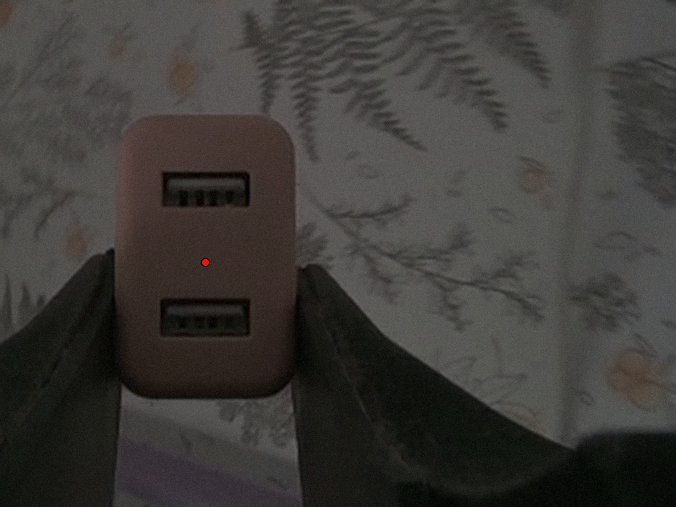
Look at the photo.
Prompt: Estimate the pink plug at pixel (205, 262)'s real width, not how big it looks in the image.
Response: About 0.025 m.

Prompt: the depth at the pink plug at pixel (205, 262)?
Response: The camera is 0.123 m from the pink plug at pixel (205, 262).

